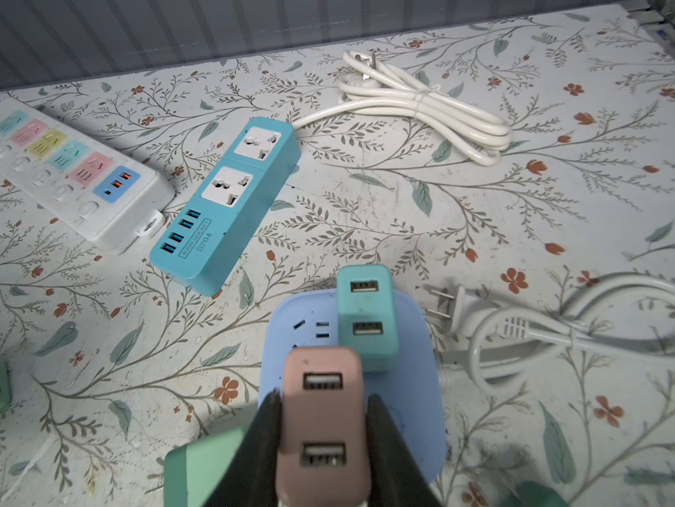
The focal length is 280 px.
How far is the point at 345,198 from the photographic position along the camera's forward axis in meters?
0.251

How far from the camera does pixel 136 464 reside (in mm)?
173

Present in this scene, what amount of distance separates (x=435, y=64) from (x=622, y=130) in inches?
7.26

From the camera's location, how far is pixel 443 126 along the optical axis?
0.252 m

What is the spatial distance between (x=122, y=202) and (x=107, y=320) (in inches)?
3.65

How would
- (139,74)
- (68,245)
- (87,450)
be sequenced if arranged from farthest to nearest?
1. (139,74)
2. (68,245)
3. (87,450)

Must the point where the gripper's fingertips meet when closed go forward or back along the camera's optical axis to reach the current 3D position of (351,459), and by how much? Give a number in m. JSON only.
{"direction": "back", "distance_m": 0.019}

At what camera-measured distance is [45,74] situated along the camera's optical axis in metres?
0.437

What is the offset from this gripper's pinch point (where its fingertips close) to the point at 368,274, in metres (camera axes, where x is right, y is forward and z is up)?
(0.019, 0.038, 0.039)

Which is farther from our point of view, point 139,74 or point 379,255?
point 139,74

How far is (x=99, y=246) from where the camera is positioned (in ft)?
0.743

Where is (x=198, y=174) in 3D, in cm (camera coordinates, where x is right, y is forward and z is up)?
(-14.3, 28.3, 7.5)

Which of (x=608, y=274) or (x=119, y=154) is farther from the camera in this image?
(x=119, y=154)

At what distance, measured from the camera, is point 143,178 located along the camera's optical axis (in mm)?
245

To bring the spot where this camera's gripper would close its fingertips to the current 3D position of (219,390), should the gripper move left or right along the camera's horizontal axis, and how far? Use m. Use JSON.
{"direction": "left", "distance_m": 0.074}

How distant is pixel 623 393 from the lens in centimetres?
16.9

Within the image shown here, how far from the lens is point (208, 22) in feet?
1.259

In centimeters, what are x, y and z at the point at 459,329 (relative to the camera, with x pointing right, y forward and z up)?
(7.7, 18.5, -4.5)

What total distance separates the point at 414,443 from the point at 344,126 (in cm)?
26.4

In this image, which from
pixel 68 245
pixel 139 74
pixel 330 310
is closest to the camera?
pixel 330 310

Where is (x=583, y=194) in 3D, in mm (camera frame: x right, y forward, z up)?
(191, 230, 44)

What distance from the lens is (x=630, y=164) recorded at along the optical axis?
0.238m

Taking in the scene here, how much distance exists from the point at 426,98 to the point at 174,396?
11.81 inches

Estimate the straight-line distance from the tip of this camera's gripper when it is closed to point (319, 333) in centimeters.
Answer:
5.7

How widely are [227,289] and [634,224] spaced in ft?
1.000

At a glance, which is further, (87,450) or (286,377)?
(87,450)
